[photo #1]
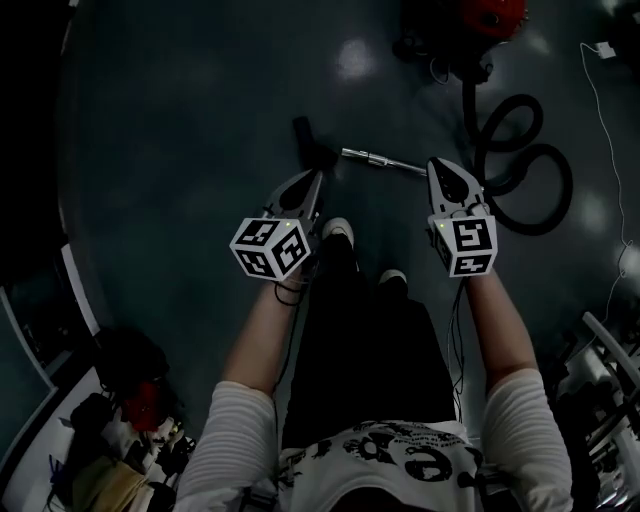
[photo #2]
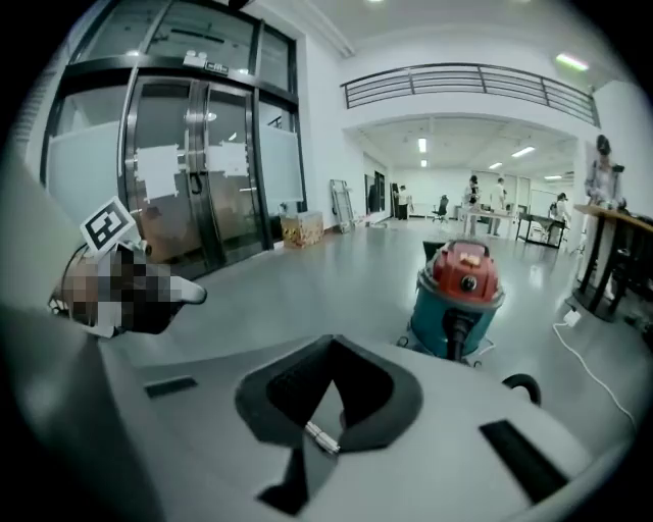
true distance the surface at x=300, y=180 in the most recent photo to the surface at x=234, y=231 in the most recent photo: 162 cm
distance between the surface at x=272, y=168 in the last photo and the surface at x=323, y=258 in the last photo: 176 cm
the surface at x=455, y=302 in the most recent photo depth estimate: 37 cm
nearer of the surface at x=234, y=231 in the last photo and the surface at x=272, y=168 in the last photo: the surface at x=234, y=231 in the last photo
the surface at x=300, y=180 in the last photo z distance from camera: 279 cm
